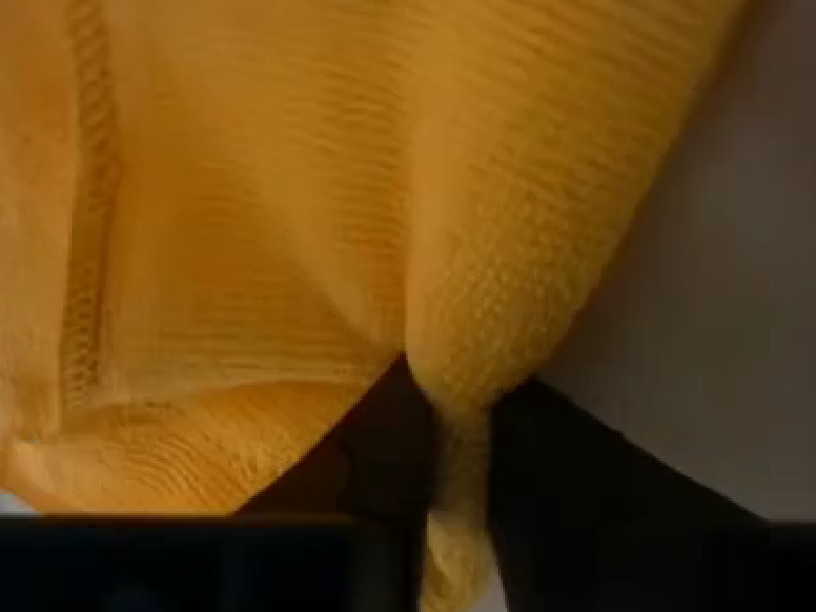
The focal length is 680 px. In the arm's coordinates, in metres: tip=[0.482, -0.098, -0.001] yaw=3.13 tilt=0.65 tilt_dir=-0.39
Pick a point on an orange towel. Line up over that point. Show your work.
Orange towel: pixel (461, 343)
Going straight down, the gripper lands at: (467, 391)
Offset right in the image ≈ 0.005 m
Offset up in the image ≈ 0.010 m
Image right, in the arm's axes = (cos(yaw), sin(yaw)) = (cos(3.13), sin(3.13)) = (-1.000, 0.012)
Image up, in the arm's axes = (-sin(yaw), cos(yaw)) = (-0.012, -1.000)
Move = offset right · image right + offset up · image up = 0.005 · (-1.000, 0.012) + 0.010 · (-0.012, -1.000) = (-0.005, -0.010) m
Target = tip + move = (0.482, -0.098) + (-0.005, -0.010) = (0.477, -0.108) m
Distance to move = √((-0.005)² + (-0.010)²) = 0.011 m
Lined up before the move (within 0.02 m)? 0.011 < 0.02, so yes
